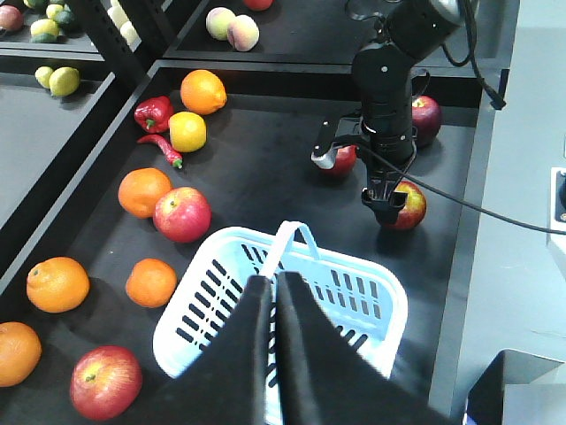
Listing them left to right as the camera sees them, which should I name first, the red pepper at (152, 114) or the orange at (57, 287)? the orange
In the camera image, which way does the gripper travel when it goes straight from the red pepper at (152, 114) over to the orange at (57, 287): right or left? left
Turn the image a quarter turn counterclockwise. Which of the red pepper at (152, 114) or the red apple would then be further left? the red pepper
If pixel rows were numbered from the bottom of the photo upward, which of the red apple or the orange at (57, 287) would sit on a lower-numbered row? the red apple
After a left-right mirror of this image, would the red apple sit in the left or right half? right
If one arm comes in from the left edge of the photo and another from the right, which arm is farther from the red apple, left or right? right
